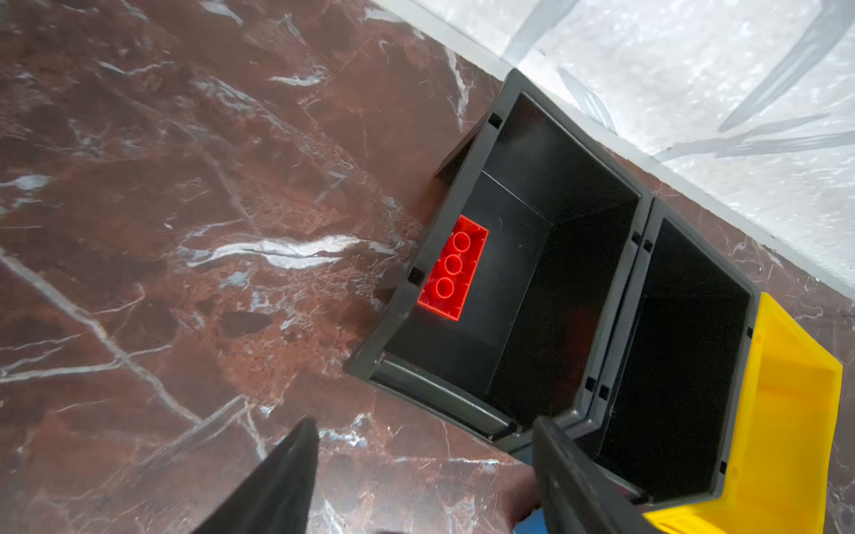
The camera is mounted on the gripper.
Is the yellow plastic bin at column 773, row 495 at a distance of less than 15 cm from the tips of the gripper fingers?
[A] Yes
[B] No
[B] No
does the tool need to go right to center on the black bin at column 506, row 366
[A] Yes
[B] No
[A] Yes
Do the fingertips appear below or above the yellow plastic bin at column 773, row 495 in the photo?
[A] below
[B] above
[B] above
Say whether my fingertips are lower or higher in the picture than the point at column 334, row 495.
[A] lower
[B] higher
[B] higher
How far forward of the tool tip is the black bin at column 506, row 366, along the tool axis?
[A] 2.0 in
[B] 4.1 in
[B] 4.1 in
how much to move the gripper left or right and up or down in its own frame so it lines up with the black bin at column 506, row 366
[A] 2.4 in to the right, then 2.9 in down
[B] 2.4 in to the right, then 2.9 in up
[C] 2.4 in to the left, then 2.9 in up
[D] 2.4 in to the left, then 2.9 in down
[A] 2.4 in to the right, then 2.9 in down
